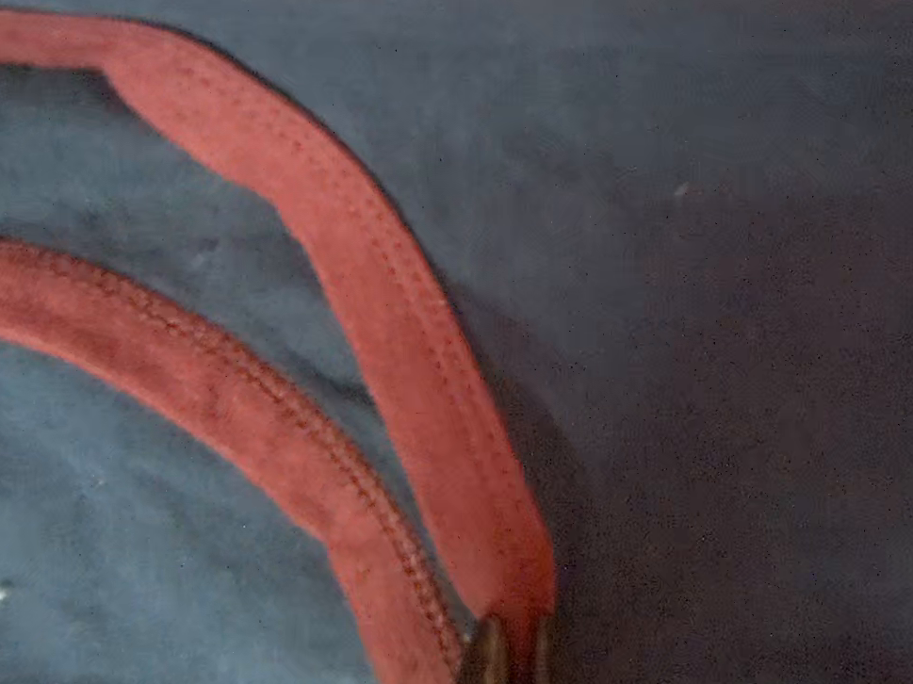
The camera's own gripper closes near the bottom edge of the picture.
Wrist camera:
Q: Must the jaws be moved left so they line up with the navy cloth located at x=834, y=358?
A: nope
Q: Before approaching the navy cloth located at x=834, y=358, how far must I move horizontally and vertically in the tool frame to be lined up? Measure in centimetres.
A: right: 5.1; up: 3.4
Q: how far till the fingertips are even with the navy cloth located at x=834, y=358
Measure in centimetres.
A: 2.5
